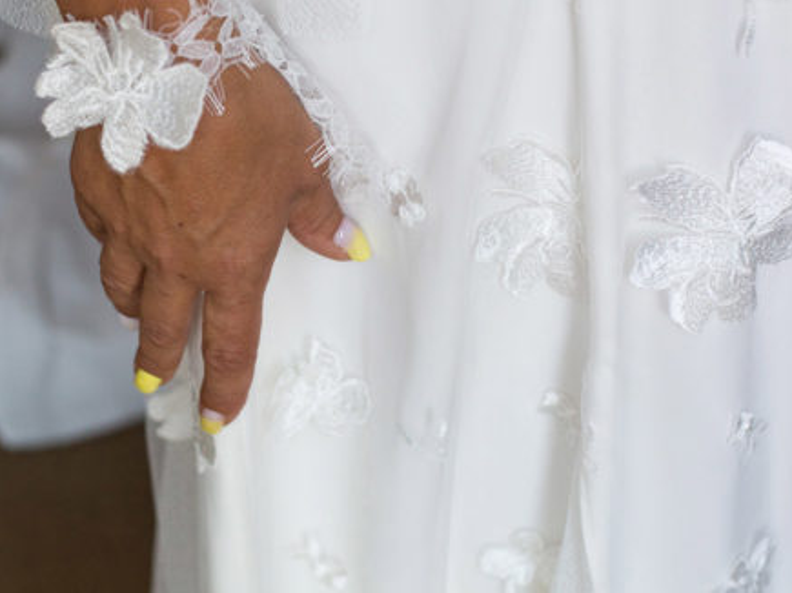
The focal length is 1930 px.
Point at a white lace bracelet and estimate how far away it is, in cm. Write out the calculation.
Location: (188, 84)
Edge pixels: (53, 51), (410, 175)
Size in the image = √((410 − 53)² + (175 − 51)²) = 378 px
True size ≈ 17.7 cm
Depth = focal length × true size / size in the image = 1930 × 17.7 / 378 = 90.4 cm
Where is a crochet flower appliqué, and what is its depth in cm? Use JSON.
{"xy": [723, 231], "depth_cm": 91.6}
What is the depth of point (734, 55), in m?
0.901
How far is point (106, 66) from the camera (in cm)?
90.6
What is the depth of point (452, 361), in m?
0.971
